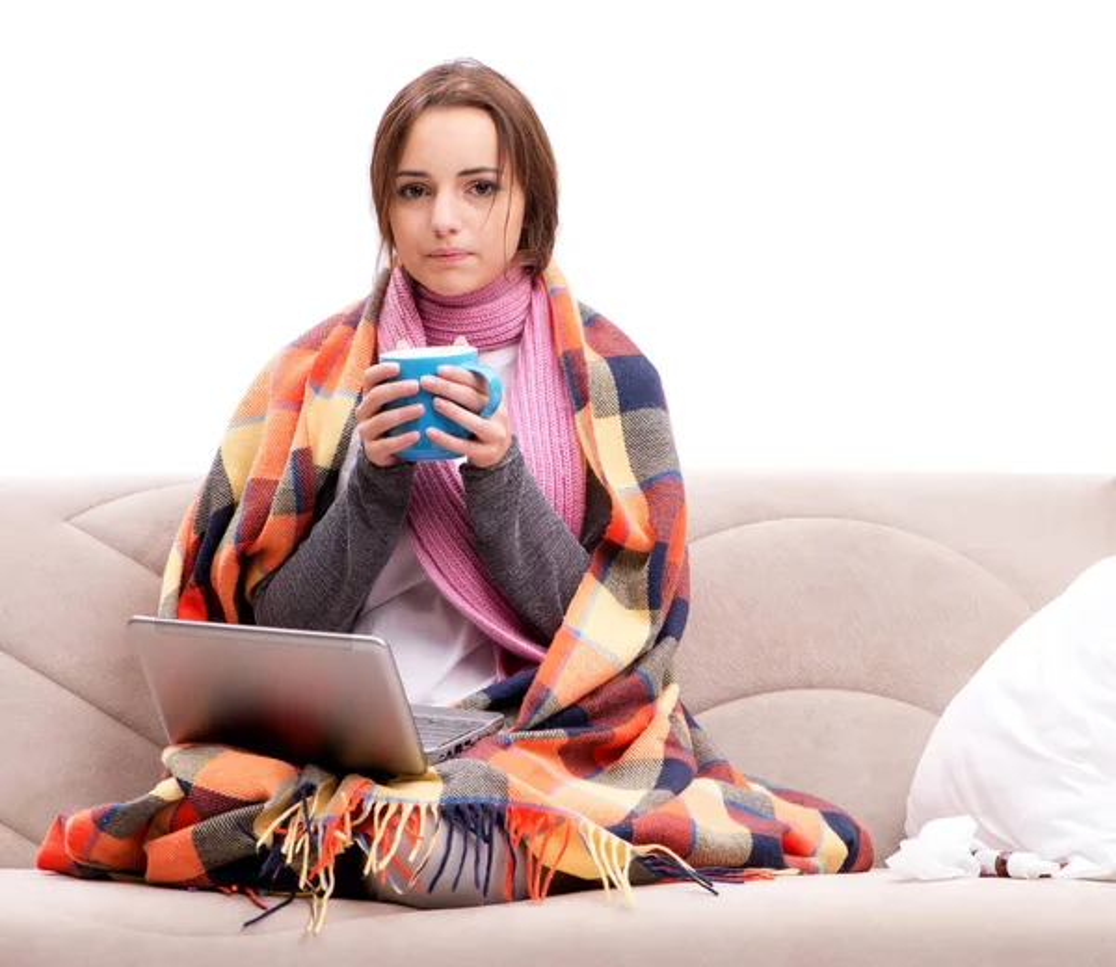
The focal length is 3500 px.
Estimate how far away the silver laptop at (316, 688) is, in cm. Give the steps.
Endpoints: (139, 662), (505, 719)
Real size ≈ 34.2 cm
Apparent size = √((505 − 139)² + (719 − 662)²) = 370 px
Distance = focal length × real size ÷ apparent size = 3500 × 34.2 ÷ 370 = 323.5 cm
